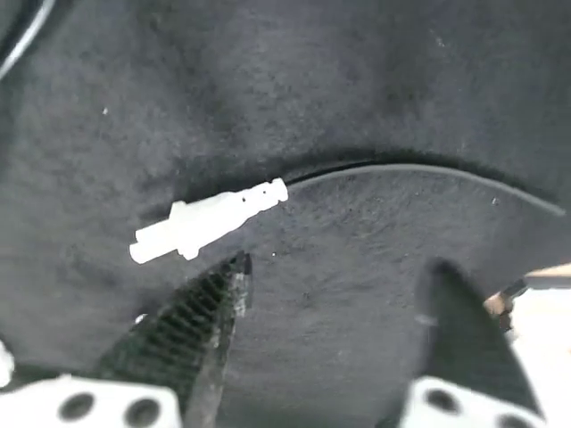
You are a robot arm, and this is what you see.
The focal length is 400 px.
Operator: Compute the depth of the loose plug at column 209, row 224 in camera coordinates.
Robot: 137mm
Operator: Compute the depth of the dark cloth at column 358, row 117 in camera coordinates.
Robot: 134mm
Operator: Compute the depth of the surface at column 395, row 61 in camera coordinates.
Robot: 124mm
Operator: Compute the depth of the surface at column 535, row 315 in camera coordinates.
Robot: 227mm
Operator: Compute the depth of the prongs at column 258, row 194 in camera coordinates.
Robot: 139mm
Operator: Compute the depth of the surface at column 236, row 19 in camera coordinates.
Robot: 109mm
